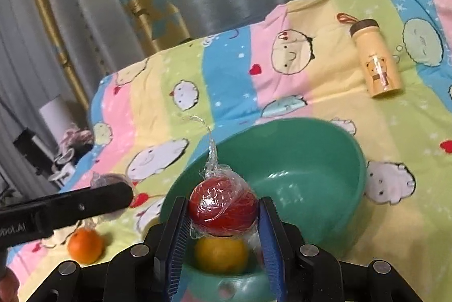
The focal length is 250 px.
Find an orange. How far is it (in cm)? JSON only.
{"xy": [85, 247], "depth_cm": 31.0}
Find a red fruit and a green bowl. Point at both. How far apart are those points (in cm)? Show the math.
Red fruit: at (223, 205), depth ≈ 11.1 cm
Green bowl: at (308, 165), depth ≈ 28.9 cm
Difference in the image plane ≈ 10.4 cm
Depth difference = 28.9 - 11.1 = 17.8 cm
Total distance = sqrt(difference in the image plane^2 + depth difference^2) = sqrt(10.4^2 + 17.8^2) = 20.6 cm
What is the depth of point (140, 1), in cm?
89.3
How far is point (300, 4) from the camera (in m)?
0.445
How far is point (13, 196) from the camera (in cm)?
177.9
